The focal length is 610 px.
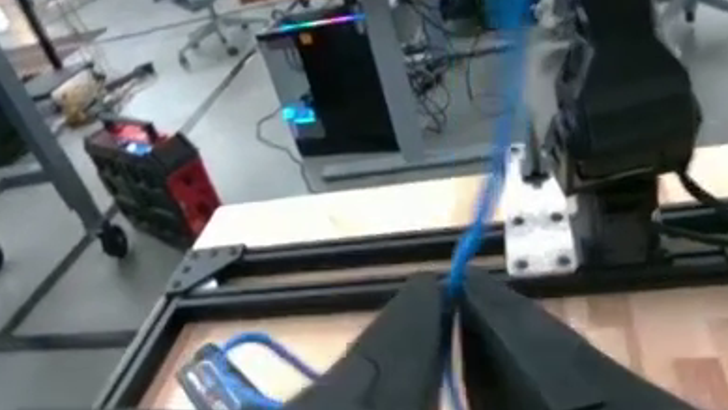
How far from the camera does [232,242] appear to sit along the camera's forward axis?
0.62m

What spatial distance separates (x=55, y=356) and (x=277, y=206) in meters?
1.52

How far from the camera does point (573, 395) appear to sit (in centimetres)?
6.1

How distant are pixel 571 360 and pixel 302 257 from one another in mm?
478

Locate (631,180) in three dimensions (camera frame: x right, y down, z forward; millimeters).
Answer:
(176, -16, 388)

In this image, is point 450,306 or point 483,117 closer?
point 450,306

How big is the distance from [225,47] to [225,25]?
1.390ft

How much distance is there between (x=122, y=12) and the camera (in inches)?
220.17

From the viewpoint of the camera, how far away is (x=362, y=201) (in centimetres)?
61.5

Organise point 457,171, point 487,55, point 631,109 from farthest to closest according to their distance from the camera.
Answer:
point 487,55, point 457,171, point 631,109

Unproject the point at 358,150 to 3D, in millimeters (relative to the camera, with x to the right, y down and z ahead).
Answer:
(-19, -212, 2366)

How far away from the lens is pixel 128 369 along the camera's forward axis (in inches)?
19.21

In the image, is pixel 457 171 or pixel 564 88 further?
pixel 457 171

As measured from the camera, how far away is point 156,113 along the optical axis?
3.40 meters

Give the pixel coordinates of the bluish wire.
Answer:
[500,169]

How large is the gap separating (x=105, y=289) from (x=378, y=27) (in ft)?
4.13

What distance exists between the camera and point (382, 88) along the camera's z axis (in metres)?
2.09

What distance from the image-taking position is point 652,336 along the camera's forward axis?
1.284ft
